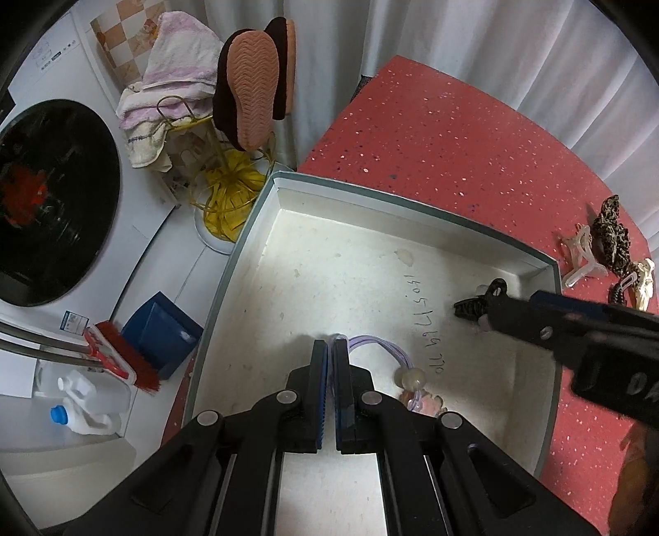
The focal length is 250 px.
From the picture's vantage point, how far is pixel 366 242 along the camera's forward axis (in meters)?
0.160

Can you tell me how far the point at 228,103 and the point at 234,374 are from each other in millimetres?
402

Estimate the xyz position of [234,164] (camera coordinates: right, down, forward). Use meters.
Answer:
(-0.325, -0.392, 0.745)

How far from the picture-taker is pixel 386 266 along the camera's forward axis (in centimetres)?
15.5

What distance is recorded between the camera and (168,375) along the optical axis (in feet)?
2.025

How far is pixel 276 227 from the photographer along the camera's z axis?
0.528 ft

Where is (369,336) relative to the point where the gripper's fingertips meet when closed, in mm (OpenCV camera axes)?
(21, -5, 9)

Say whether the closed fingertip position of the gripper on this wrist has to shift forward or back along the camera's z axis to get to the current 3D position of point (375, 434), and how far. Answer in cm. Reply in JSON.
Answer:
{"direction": "back", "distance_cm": 6.2}

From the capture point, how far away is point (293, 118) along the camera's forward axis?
0.592 m

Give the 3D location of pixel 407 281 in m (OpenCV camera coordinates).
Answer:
(0.046, 0.000, 0.153)

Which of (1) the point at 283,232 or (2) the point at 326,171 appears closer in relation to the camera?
(1) the point at 283,232

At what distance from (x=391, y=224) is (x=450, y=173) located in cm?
9.9

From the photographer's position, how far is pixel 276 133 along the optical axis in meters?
0.673

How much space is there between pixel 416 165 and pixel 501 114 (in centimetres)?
24.7

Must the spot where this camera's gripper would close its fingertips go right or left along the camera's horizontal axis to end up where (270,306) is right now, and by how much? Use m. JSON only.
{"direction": "left", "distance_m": 0.035}

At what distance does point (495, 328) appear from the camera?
0.112 m

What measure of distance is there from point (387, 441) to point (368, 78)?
373 mm

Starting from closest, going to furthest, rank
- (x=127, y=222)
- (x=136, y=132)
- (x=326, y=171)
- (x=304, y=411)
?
(x=304, y=411) < (x=326, y=171) < (x=136, y=132) < (x=127, y=222)

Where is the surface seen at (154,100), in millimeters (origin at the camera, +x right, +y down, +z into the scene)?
(-305, -311, 269)

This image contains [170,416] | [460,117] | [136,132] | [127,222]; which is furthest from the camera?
[127,222]

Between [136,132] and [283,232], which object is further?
[136,132]

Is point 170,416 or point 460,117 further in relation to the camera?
point 460,117

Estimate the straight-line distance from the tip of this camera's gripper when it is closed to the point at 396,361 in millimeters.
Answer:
38

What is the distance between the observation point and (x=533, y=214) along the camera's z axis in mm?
191

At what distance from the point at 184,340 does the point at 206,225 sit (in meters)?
0.377

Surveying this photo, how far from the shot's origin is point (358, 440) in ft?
0.217

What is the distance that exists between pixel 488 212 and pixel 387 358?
0.154 meters
